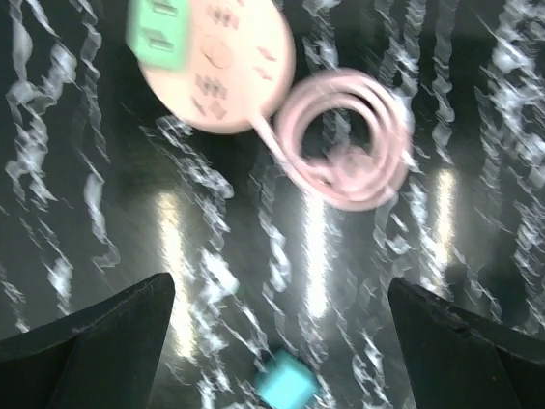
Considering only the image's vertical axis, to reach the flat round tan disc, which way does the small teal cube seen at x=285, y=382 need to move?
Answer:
up
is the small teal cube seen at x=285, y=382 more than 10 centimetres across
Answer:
No
